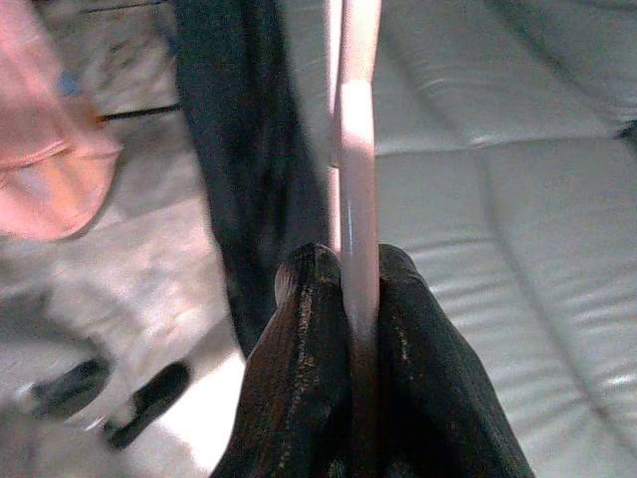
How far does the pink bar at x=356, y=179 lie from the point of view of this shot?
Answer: 70mm from the camera.
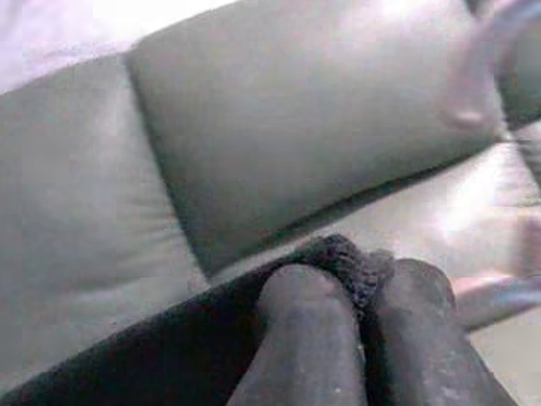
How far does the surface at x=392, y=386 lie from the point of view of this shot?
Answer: 62mm from the camera.
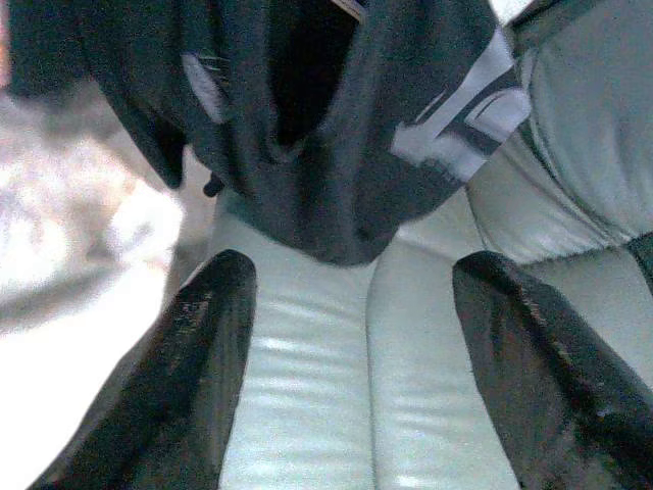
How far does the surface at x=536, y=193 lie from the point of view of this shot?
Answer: 809mm from the camera.
